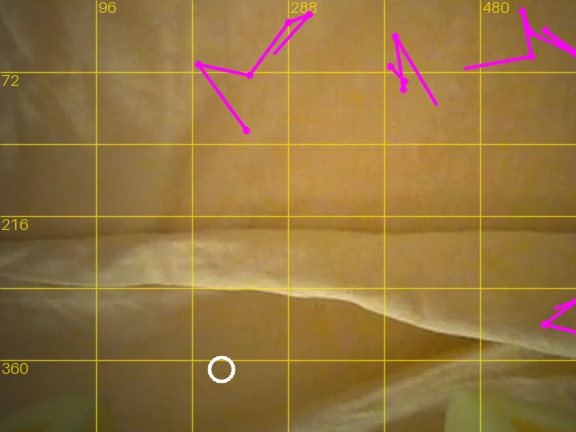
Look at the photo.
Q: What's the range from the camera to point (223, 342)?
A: 9.5 in
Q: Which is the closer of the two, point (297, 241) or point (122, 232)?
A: point (297, 241)
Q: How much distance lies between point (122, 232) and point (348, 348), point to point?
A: 3.7 in
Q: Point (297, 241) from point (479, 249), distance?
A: 2.2 in
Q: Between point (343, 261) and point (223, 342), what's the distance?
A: 2.2 in
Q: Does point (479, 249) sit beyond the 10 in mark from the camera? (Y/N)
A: N
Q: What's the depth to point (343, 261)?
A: 8.4 in
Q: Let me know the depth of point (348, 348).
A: 8.6 in
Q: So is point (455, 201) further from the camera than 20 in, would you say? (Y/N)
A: N
